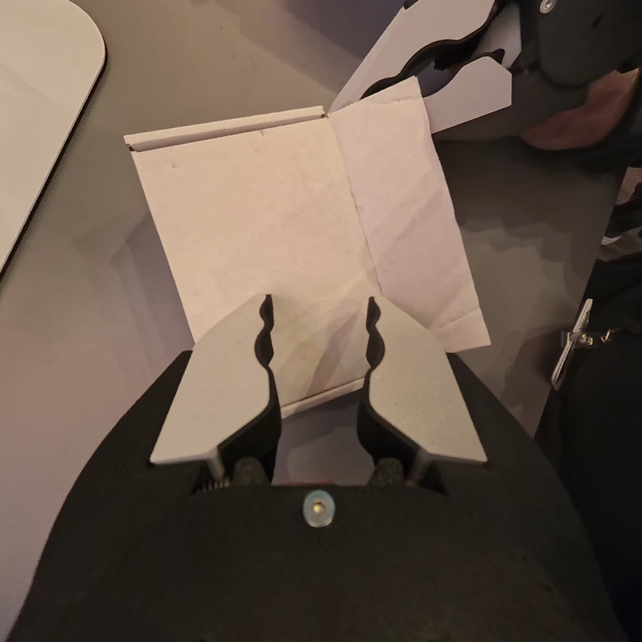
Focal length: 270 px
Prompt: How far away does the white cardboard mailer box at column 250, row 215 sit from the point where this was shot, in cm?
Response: 14 centimetres

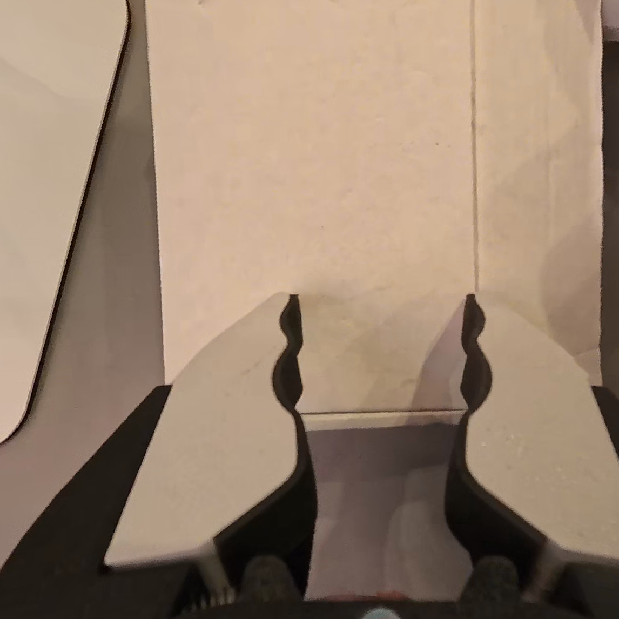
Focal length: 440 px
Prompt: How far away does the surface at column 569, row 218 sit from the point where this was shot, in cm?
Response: 14 centimetres

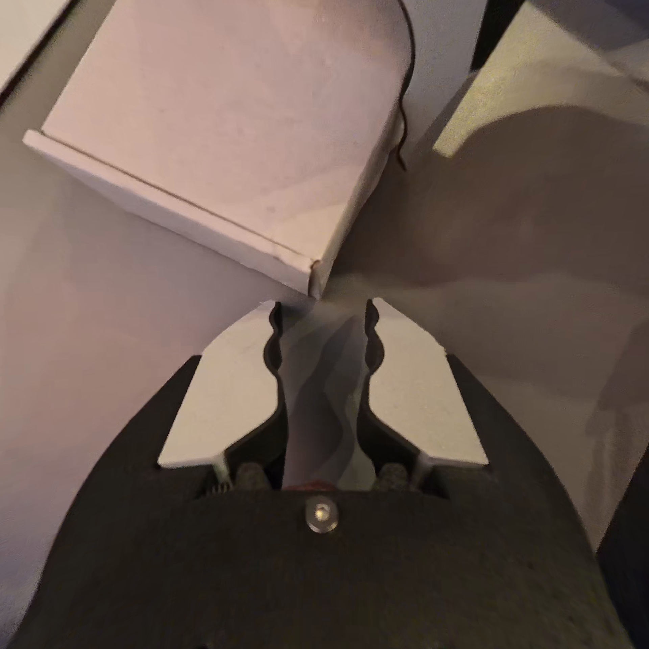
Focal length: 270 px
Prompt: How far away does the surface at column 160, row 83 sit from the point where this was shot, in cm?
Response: 9 centimetres

